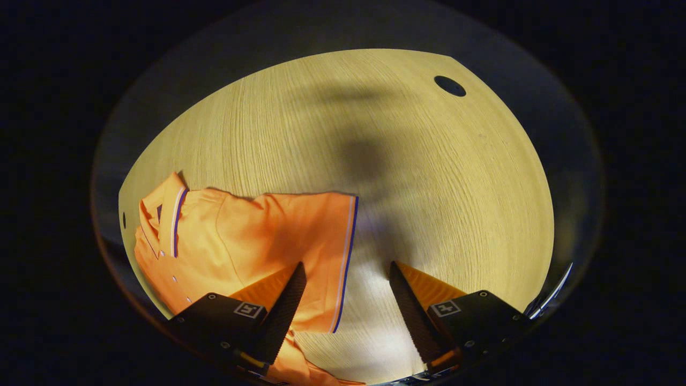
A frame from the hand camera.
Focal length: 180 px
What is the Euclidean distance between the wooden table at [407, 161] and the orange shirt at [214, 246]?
around 20.0 centimetres
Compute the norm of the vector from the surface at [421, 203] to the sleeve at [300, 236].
around 9.9 centimetres
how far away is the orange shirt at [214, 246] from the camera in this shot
around 12.7 centimetres
